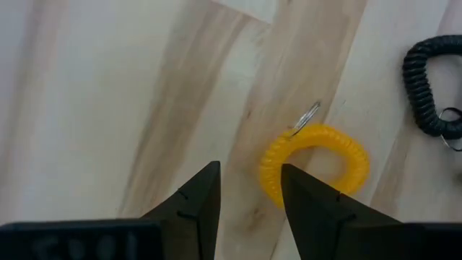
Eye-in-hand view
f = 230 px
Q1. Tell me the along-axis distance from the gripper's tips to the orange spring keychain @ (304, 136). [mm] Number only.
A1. 10

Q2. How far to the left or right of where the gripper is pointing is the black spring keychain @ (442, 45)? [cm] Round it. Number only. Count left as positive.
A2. -9

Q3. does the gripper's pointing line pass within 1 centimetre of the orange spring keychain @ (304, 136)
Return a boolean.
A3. false

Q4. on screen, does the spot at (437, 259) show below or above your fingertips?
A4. below

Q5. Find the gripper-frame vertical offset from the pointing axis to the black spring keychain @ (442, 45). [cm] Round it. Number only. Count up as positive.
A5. 6

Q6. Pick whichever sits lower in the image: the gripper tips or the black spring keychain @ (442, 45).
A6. the gripper tips

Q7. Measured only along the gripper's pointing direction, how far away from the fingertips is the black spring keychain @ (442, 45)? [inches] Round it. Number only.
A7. 1

